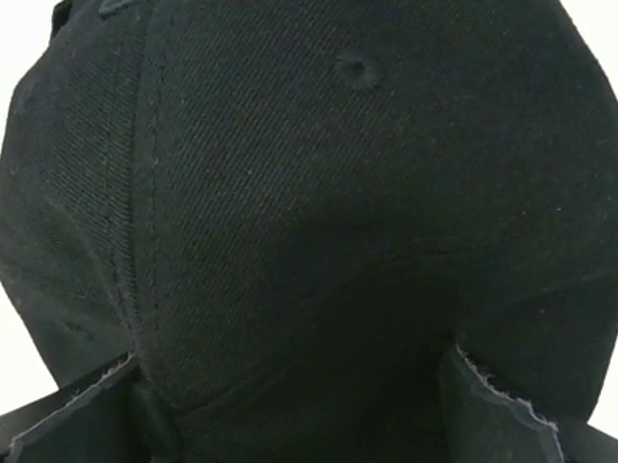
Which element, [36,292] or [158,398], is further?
[36,292]

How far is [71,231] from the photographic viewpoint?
119 mm

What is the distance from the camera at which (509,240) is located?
116 mm

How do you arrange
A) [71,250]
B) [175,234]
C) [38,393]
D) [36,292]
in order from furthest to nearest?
[38,393], [36,292], [71,250], [175,234]

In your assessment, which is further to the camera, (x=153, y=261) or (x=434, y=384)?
(x=434, y=384)

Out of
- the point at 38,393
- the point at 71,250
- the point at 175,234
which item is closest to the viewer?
the point at 175,234

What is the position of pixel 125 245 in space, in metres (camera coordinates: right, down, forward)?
(-0.031, 0.003, 0.105)

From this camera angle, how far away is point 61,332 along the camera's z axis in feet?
0.489

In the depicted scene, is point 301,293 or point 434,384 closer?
point 301,293

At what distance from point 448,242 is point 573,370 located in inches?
2.12

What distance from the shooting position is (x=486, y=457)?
0.105m

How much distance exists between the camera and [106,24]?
11.8cm

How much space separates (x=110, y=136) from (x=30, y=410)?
4.8 centimetres

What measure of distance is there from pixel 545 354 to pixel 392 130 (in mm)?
65

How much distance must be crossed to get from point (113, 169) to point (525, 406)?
8.0 cm

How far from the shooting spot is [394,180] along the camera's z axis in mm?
107

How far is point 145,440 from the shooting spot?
128 mm

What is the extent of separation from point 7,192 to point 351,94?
79 mm

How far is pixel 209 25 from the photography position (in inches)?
4.28

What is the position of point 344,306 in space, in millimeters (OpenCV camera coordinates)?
(6, 14, 112)

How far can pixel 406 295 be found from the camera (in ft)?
0.377

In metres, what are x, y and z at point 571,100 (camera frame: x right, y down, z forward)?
(0.053, -0.026, 0.124)
